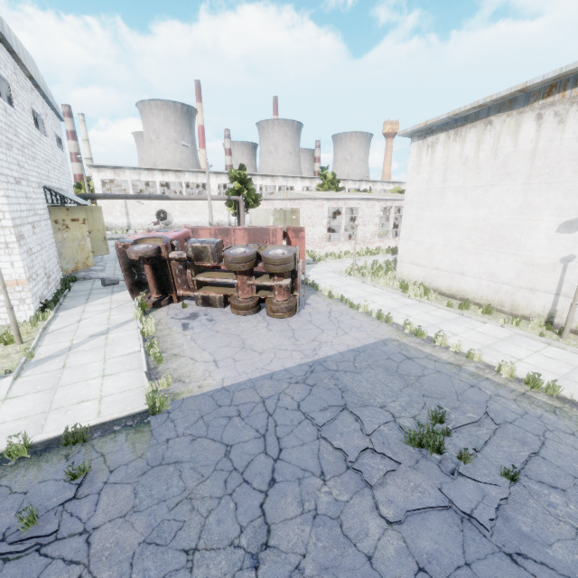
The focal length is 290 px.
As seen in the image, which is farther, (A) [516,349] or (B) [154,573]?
(A) [516,349]

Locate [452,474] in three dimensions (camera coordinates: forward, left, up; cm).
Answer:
(502, -283, -323)

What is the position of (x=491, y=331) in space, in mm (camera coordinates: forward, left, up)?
(10609, -7443, -1575)

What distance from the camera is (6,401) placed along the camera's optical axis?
269 inches

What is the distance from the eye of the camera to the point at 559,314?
35.4 ft

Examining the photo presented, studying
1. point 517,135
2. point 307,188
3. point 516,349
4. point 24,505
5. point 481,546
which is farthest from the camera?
point 307,188

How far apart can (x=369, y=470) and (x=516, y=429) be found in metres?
3.49

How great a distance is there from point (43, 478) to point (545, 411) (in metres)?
10.2

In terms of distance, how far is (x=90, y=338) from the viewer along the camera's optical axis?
1004 centimetres

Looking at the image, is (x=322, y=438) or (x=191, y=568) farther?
(x=322, y=438)

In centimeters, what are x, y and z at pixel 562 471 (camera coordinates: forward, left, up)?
(509, -482, -322)

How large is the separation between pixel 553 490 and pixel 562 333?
25.2ft

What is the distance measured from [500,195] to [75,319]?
59.4ft

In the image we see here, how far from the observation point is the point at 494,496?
15.1ft

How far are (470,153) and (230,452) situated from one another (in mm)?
14765

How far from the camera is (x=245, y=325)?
11133mm

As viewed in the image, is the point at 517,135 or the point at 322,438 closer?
the point at 322,438

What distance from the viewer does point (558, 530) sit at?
4.18 metres

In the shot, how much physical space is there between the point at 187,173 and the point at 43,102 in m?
31.9

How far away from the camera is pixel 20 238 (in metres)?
11.1

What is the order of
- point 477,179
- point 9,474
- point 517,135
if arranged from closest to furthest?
point 9,474 < point 517,135 < point 477,179

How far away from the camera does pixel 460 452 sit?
5.22 m

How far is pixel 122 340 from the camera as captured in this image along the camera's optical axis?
388 inches
